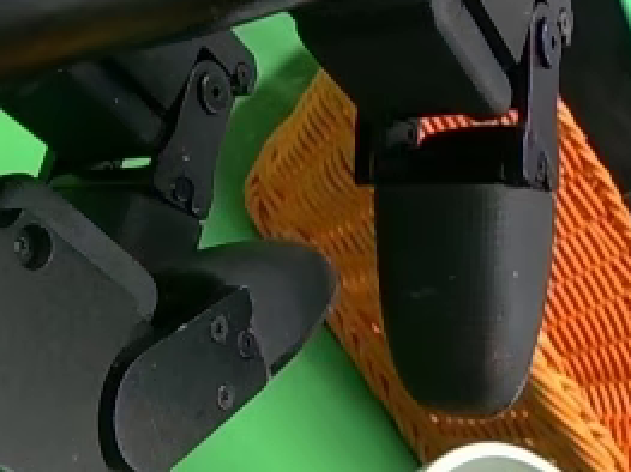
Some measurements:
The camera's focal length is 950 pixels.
Input: Which of these two is further from the camera: the spot at <289, 372>, the spot at <593, 180>? Tell me briefly.
Output: It's the spot at <593, 180>.
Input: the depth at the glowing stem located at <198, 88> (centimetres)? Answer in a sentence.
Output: I'd need a view that shows the glowing stem, and this one doesn't.
Input: Does the camera see the spot at <497, 32> from a shorter distance than the spot at <99, 324>?
Output: Nope.
Input: Point to the basket, then give the depth in centimetres.
Output: <610, 329>, 50.2 cm
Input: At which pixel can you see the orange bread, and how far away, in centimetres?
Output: I don't see an orange bread.
